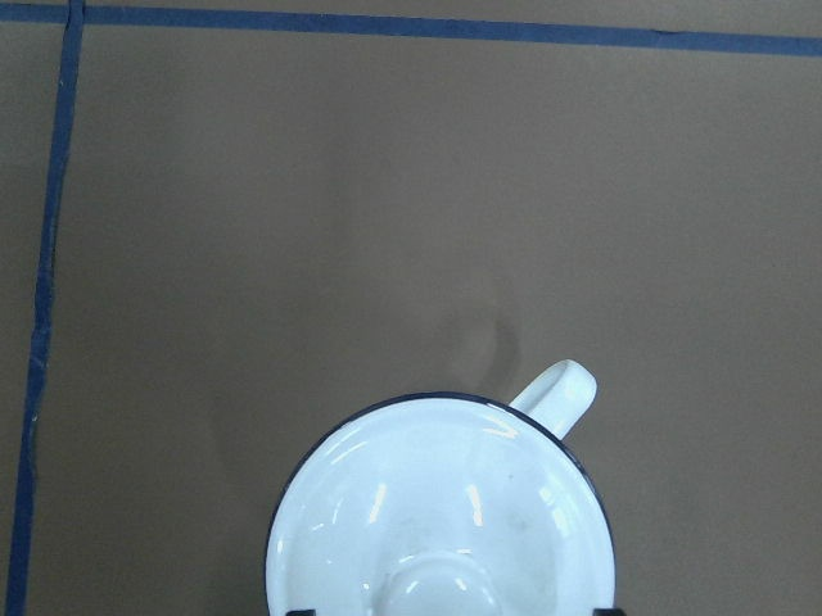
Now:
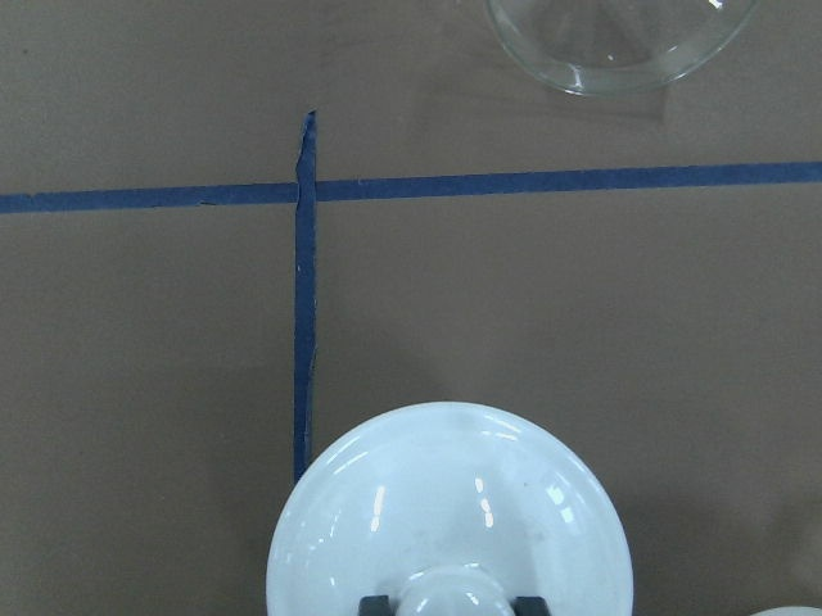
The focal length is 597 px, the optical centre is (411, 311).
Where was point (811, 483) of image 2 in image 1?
[473, 298]
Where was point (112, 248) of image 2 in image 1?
out of view
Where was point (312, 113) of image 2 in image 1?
out of view
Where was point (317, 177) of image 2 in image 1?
[87, 2]
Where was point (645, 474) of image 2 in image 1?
[335, 280]
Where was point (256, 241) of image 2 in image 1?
[26, 56]
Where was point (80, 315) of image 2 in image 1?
out of view
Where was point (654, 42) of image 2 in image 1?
out of view
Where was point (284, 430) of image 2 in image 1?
[35, 221]
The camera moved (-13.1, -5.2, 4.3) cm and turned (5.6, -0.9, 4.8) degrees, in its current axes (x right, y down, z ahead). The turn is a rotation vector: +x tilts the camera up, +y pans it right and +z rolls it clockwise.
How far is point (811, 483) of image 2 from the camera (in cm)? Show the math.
In image 1: (473, 298)
Lens distortion: small
Without the rotation = (473, 298) rotated by (-5.6, 0.9, -4.8) degrees = (484, 351)
Disparity in x = 484 − 811 = -327 px
Pixels from centre = 484 − 411 = 73 px
Depth = (focal length × move right − pixels from centre × move ahead) ÷ disparity = (597 × (-13.1) − 73 × 4.3) ÷ (-327) = (-7820.7 − 313.9) ÷ (-327) = -8134.6 ÷ (-327) = 24.9 cm
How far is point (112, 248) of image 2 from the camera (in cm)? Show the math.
In image 1: out of view, so can't triangulate
Estimated depth ≈ 28.1 cm
